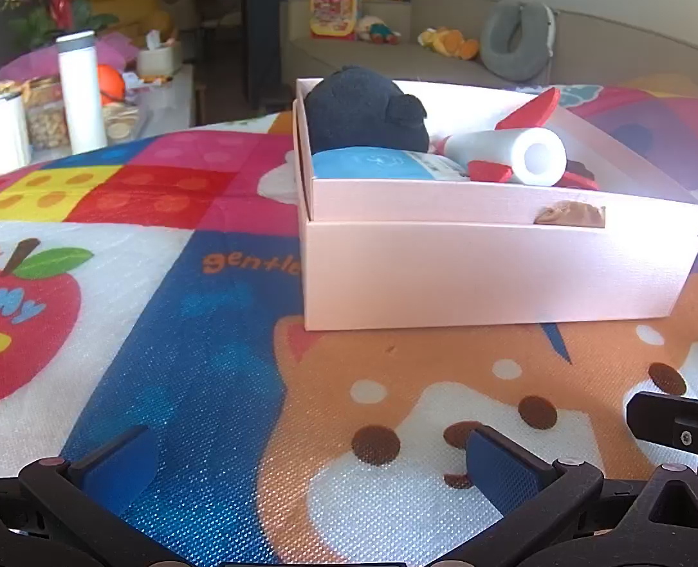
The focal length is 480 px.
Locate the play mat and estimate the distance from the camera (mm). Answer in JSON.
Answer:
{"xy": [116, 311], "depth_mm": 203}

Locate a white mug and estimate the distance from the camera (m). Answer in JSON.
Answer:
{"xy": [0, 134], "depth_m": 0.632}

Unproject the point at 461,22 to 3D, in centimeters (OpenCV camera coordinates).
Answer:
(47.9, -108.0, 174.2)

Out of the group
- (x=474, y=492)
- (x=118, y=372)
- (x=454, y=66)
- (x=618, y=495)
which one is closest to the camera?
(x=618, y=495)

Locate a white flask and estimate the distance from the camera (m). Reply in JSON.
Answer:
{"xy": [81, 89], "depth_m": 0.640}

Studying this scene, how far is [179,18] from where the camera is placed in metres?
3.404

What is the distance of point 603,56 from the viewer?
109.0 centimetres

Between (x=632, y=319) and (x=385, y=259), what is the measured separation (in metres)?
0.141

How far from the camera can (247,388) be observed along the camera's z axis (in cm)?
17.1

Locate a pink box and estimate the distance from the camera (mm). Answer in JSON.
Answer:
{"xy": [489, 272], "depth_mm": 190}

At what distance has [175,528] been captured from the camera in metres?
0.121

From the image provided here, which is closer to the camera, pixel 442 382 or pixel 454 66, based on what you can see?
pixel 442 382

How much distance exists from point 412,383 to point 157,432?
0.095 metres

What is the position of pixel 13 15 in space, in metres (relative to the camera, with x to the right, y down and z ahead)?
(-1.113, -0.953, 1.155)

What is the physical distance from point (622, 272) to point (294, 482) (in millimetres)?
170

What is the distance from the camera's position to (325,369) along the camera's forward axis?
182 millimetres

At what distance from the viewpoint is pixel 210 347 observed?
188mm

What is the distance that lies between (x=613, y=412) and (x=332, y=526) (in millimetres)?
121

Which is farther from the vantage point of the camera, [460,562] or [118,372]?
[118,372]

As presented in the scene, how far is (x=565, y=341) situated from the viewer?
0.204 m

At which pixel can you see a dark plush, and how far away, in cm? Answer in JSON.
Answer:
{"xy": [361, 115], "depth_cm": 26.1}

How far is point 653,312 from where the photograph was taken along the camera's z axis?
21.7cm
